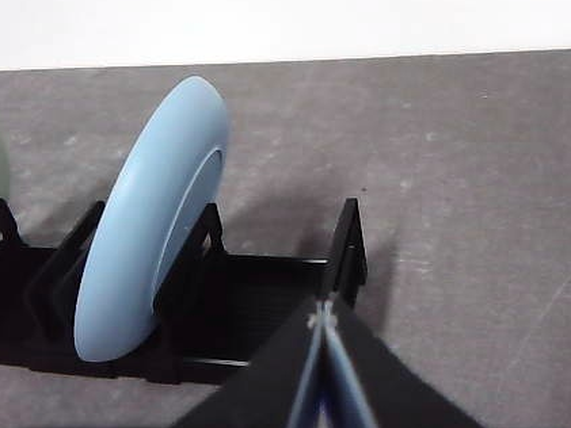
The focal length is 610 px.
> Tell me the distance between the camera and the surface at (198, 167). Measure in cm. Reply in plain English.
Seen from the camera, the surface at (198, 167) lies at a depth of 37.1 centimetres.
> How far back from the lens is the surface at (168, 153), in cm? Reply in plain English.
The scene depth at the surface at (168, 153) is 33.5 centimetres.
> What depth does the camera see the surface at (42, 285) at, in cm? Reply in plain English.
Along the camera's viewing axis, the surface at (42, 285) is 42.7 centimetres out.
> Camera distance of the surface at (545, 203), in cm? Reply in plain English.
The surface at (545, 203) is at a depth of 51.2 centimetres.
